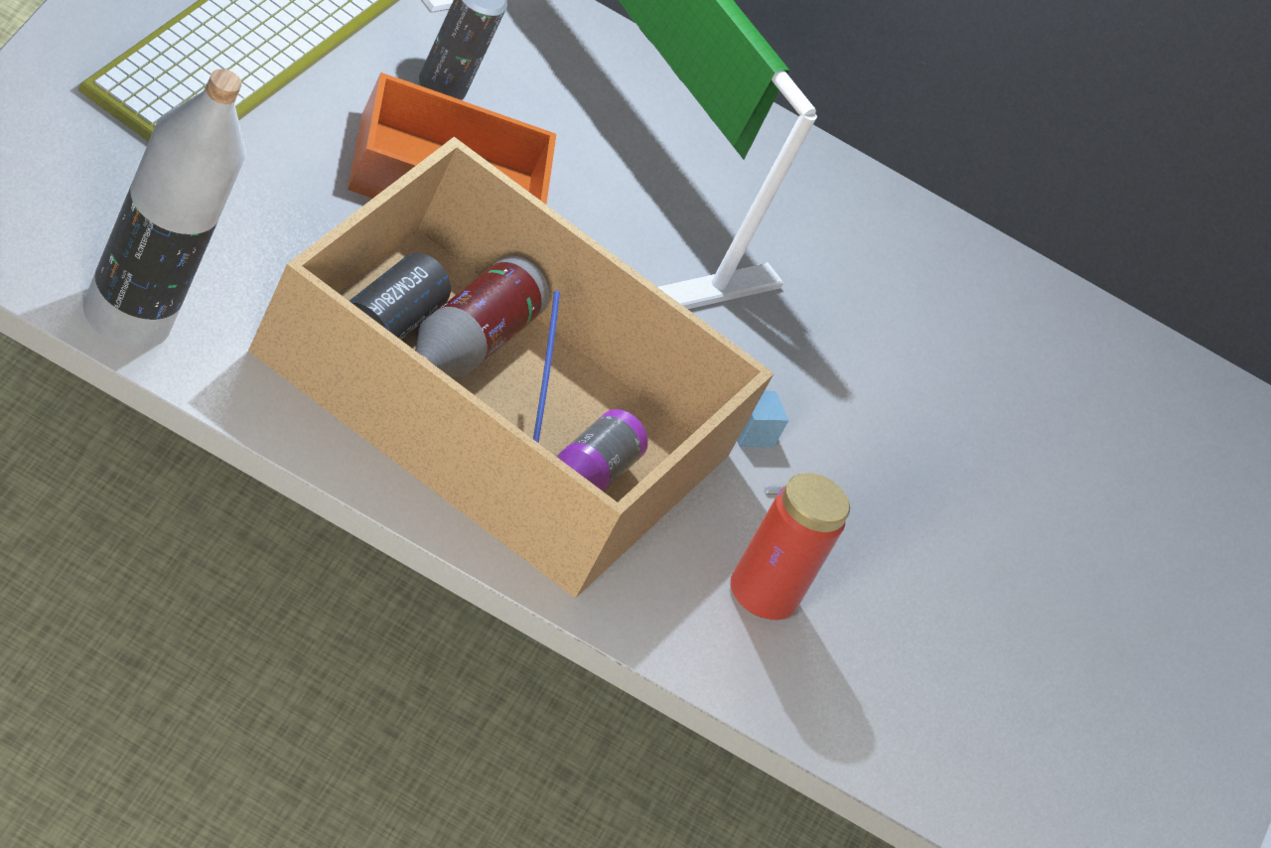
Operator: From where the camera stands, is the block near 765,422 or the spot at pixel 319,566 closer?
Robot: The block near 765,422.
Operator: the camera and the bottle near 168,217 less than 2 m apart?
Robot: No.
Operator: Depth estimate for the spot at pixel 303,273, please.
Robot: 4.49 m.
Operator: Not the pixel distance, the real one: how far is the bottle near 168,217 from the block near 765,422?
Robot: 0.67 m.
Operator: Distance of the can near 461,46 from the lens?
Robot: 4.88 m.
Operator: Guess how far the spot at pixel 104,73 is from the lens.
Robot: 4.75 m.
Operator: What is the depth value of the spot at pixel 320,8?
Robot: 4.94 m.
Operator: If I drew a straight line from the can near 461,46 to the spot at pixel 728,397, how long would it be?
Robot: 0.50 m.
